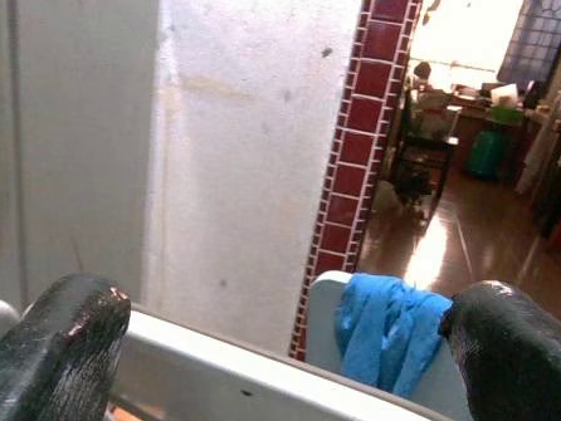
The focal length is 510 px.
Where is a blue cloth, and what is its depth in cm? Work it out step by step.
Pixel: (385, 321)
Edges: (336, 314), (436, 350)
Size in the image = sqrt((436 - 336)^2 + (350 - 314)^2) = 106 px
Actual size ≈ 13.1 cm
Distance from the camera = focal length * actual size / size in the image = 510 * 13.1 / 106 = 63.0 cm
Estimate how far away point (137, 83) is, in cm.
80.2
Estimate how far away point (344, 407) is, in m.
0.305
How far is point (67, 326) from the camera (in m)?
0.073
